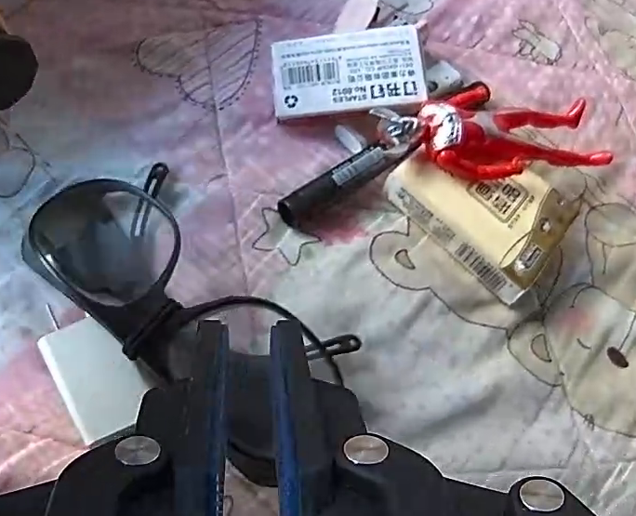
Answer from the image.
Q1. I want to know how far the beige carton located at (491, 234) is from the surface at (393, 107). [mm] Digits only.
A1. 71

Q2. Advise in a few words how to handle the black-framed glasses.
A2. Hold the frame gently, avoiding the lenses.

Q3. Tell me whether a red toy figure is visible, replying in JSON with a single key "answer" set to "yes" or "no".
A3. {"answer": "yes"}

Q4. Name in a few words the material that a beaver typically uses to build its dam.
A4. Branches, sticks and mud

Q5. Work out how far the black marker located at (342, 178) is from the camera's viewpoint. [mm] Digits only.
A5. 241

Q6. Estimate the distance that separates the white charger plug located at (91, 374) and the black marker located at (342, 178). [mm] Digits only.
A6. 128

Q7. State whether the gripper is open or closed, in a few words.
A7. It is open.

